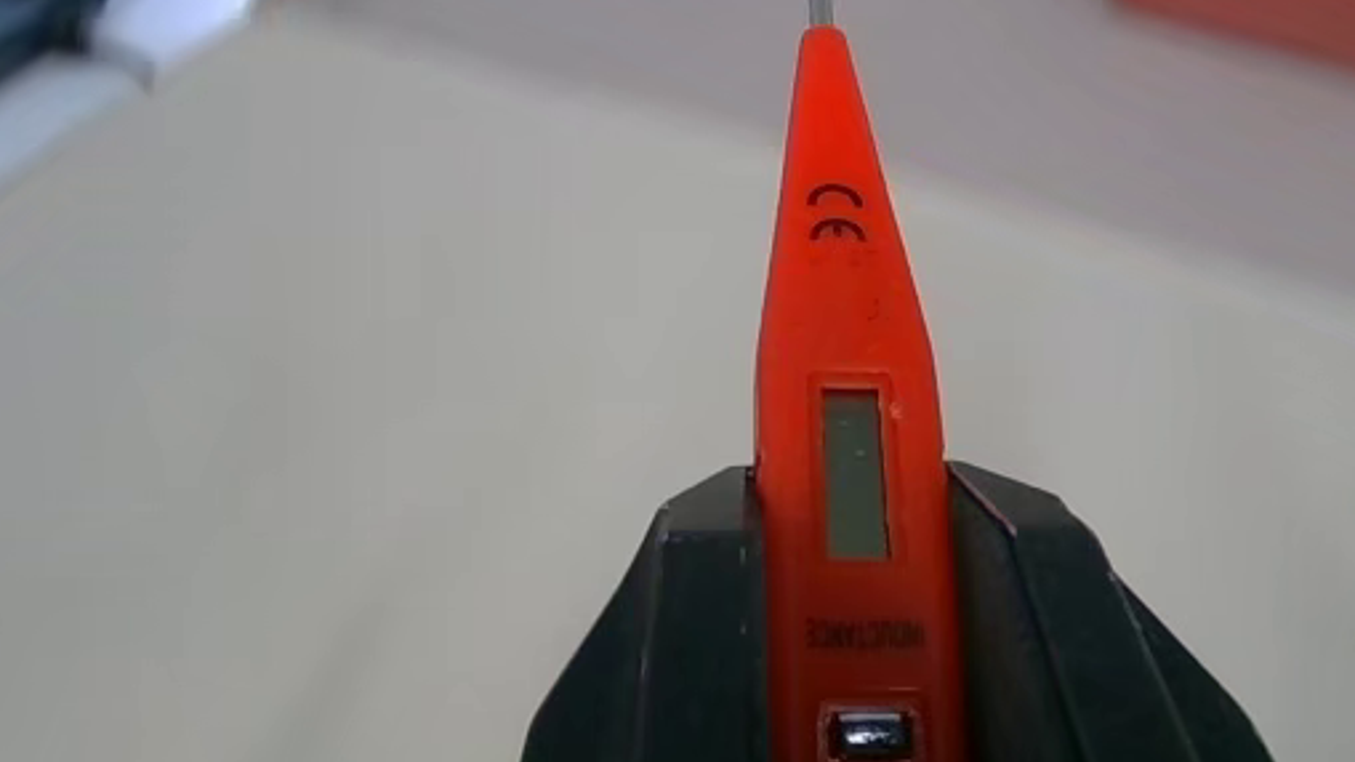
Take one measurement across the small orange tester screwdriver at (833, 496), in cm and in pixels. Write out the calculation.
Real size ≈ 1.5 cm
Edges: (760, 498), (946, 493)
Apparent size = √((946 − 760)² + (498 − 493)²) = 186 px
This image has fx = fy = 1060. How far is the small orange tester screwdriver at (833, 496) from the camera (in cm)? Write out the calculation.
Distance from the camera = focal length × real size / apparent size = 1060 × 1.5 / 186 = 8.5 cm
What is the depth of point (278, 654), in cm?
14.2
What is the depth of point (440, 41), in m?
0.266
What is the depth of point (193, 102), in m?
0.231
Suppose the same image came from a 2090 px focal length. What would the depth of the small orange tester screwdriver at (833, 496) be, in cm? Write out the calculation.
Distance from the camera = focal length × real size / apparent size = 2090 × 1.5 / 186 = 16.9 cm
